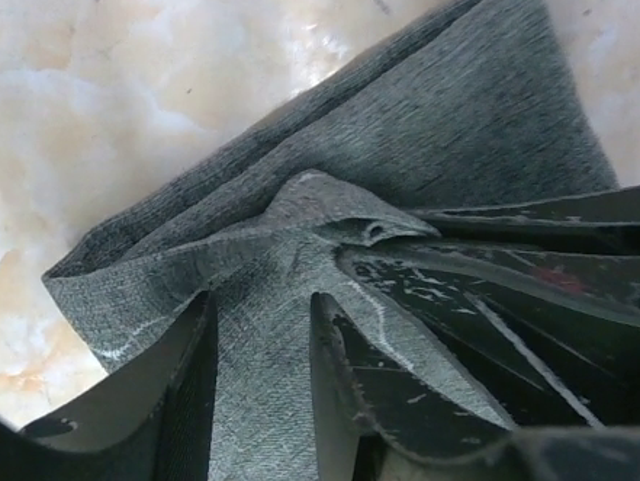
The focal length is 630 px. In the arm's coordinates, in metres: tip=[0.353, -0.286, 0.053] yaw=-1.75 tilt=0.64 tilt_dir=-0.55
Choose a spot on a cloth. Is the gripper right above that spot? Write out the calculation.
Cloth: pixel (444, 125)
Going straight down, the gripper lands at: (243, 279)
Offset right in the image: about 0.056 m
Offset up in the image: about 0.040 m
Image right, in the arm's axes = (cos(yaw), sin(yaw)) = (cos(-1.75), sin(-1.75)) = (-0.178, -0.984)
Image up, in the arm's axes = (-sin(yaw), cos(yaw)) = (0.984, -0.178)
Move = offset right * image right + offset up * image up = 0.056 * (-0.178, -0.984) + 0.040 * (0.984, -0.178) = (0.029, -0.062) m
Goal = tip + move = (0.353, -0.286) + (0.029, -0.062) = (0.382, -0.348) m
Distance to move = sqrt(0.029^2 + (-0.062)^2) = 0.068 m
Lined up (within 0.02 m)? 0.068 >= 0.02, so no
